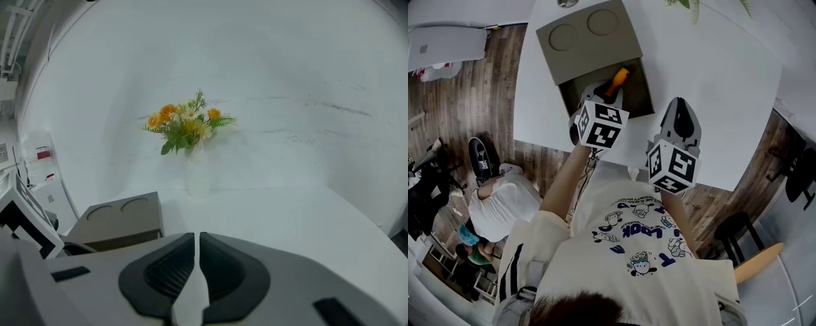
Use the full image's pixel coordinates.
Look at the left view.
**Question:** What distance separates the point at (169, 78) from the container at pixel (118, 220), in mm?
**Answer:** 457mm

**Question:** What distance is the point at (169, 78) from the camera at, in mm?
**Answer:** 367mm

**Question:** Say the depth of the point at (144, 115). Give it in mm.
**Answer:** 412mm

**Question:** Given the container at pixel (118, 220) and the point at (116, 203), return the one closer to the camera.
**Answer:** the container at pixel (118, 220)

**Question:** Is it more than 600mm from the camera to the point at (146, 72)? Return a boolean.
**Answer:** false

**Question:** I'd like the distance from the camera to the point at (211, 144). Give it in mm.
**Answer:** 403mm

**Question:** Measure the point at (144, 115) to the point at (287, 185), straight line. Give it in mm.
**Answer:** 593mm

**Question:** From the camera, how far is the point at (287, 185), in mm?
**Answer:** 389mm

